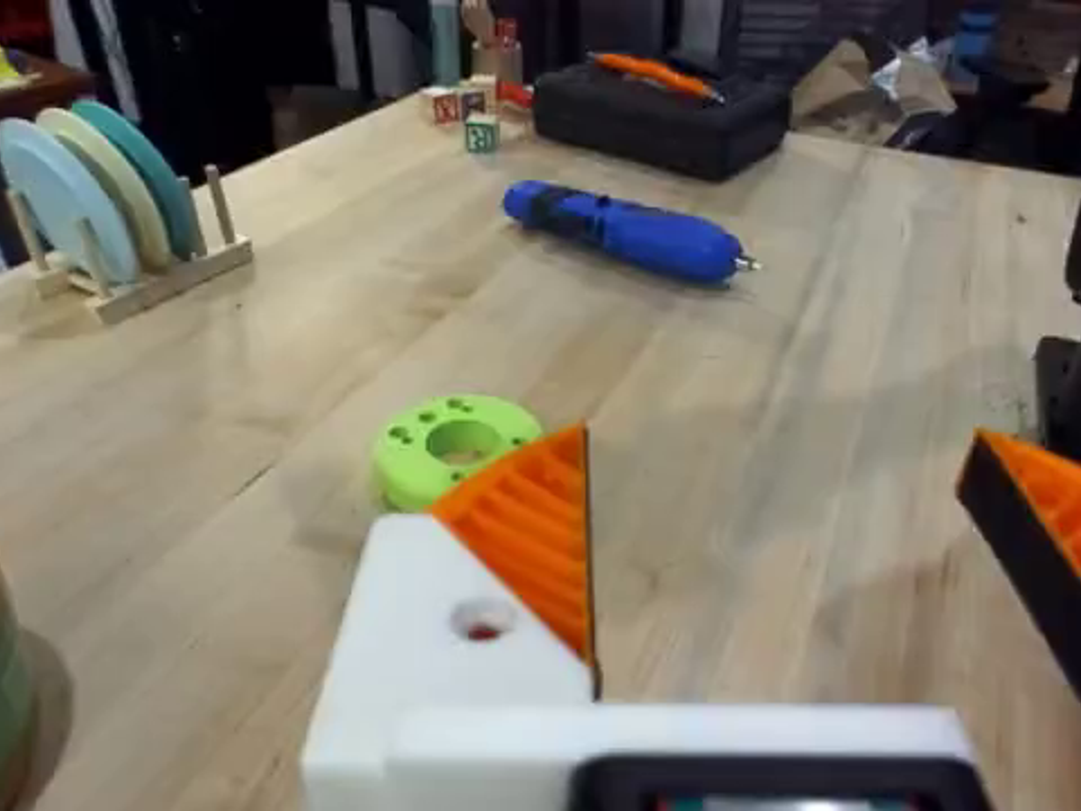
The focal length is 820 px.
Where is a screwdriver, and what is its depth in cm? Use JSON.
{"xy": [672, 244], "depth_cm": 60.0}
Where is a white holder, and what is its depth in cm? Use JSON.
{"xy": [115, 300], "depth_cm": 53.8}
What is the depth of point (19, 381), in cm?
48.5
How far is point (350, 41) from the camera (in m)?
3.005
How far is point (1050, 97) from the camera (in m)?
1.742
